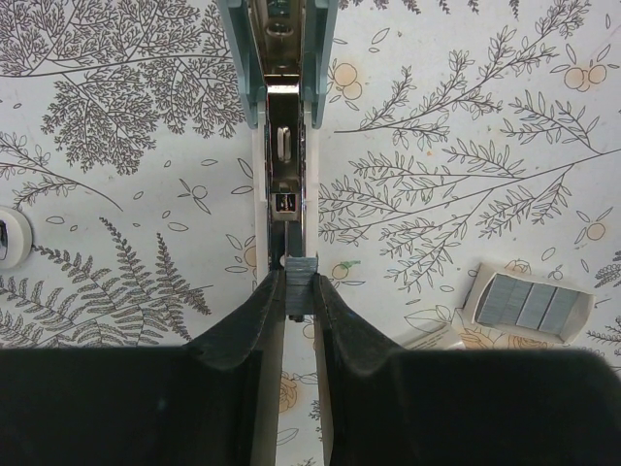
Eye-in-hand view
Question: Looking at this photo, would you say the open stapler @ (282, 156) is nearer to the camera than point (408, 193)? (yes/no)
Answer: yes

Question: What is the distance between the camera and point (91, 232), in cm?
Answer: 18.6 cm

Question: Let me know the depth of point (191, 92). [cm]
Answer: 17.0 cm

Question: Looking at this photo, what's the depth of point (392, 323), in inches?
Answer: 8.0 in

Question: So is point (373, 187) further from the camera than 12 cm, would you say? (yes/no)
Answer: yes

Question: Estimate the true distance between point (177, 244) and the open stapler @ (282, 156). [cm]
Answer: 8.0 cm

